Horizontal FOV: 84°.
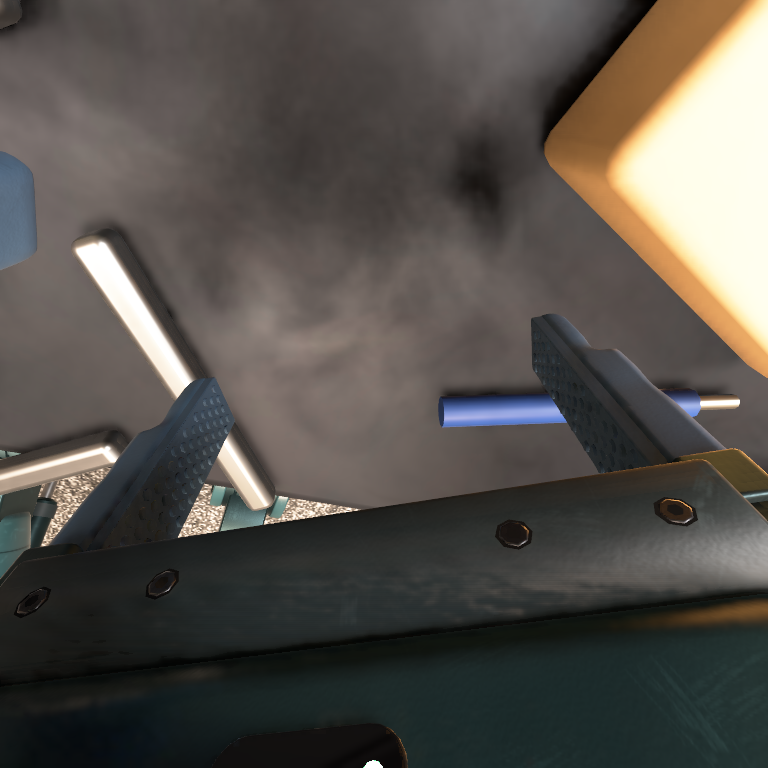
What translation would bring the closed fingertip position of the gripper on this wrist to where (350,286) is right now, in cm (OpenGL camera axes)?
(-1.1, 3.9, -3.6)

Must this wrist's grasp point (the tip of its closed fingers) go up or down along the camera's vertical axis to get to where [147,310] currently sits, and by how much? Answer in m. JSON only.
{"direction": "up", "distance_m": 0.026}

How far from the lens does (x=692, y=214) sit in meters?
0.121

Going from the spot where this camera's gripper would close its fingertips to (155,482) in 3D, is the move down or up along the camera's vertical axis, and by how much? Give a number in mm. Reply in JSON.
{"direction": "down", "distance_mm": 30}

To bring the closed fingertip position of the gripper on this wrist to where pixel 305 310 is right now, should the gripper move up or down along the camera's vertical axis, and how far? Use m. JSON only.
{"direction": "up", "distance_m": 0.029}

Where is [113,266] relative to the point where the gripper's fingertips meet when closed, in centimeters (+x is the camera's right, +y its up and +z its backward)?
(-9.8, 4.0, -0.9)

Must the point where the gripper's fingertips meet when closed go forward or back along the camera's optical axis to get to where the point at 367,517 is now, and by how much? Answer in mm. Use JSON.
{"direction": "back", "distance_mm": 88}

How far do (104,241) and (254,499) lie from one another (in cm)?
14.4

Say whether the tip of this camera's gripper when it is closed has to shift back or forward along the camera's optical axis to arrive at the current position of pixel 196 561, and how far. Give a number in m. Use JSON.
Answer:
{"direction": "back", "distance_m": 0.088}

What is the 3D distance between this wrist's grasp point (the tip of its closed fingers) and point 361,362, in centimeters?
5.9

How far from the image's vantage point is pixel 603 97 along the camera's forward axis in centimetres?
13.5

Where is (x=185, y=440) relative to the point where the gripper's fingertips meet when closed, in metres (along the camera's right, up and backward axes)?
(-0.055, -0.021, 0.025)

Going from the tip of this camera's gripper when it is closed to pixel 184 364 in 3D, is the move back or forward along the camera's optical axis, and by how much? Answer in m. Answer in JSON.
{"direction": "forward", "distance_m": 0.037}

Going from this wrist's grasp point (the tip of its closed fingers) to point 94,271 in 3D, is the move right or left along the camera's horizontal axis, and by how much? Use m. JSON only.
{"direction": "left", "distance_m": 0.106}

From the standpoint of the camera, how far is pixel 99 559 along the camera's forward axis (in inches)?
2.70

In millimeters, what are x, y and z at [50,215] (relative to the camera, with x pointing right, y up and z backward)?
(-128, 65, -165)

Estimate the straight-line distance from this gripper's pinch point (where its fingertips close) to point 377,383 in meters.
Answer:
0.066

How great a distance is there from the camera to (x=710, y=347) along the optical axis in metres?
0.221

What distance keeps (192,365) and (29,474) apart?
10.8cm

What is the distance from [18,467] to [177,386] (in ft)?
0.335
